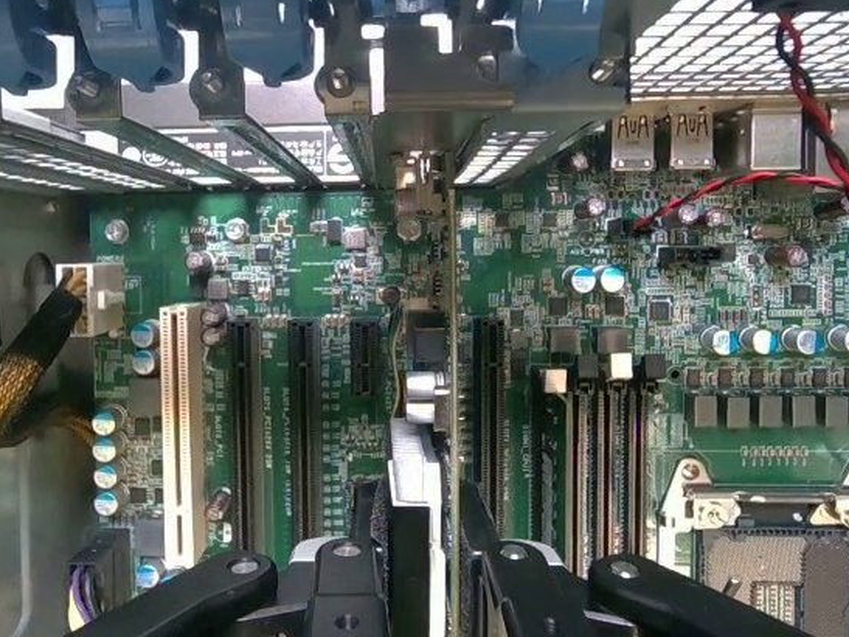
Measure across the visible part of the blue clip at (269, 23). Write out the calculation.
True span ≈ 1.2 cm
Opposite edges: (222, 30), (305, 19)
Span in the image = √((305 − 222)² + (30 − 19)²) = 84 px
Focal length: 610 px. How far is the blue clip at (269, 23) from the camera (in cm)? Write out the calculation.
Depth = focal length × true span ÷ span in the image = 610 × 1.2 ÷ 84 = 8.7 cm
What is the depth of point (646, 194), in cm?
20.2
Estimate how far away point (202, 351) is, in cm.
20.7
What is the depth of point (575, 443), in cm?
20.2
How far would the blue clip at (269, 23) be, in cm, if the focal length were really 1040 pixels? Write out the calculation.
Depth = focal length × true span ÷ span in the image = 1040 × 1.2 ÷ 84 = 14.9 cm
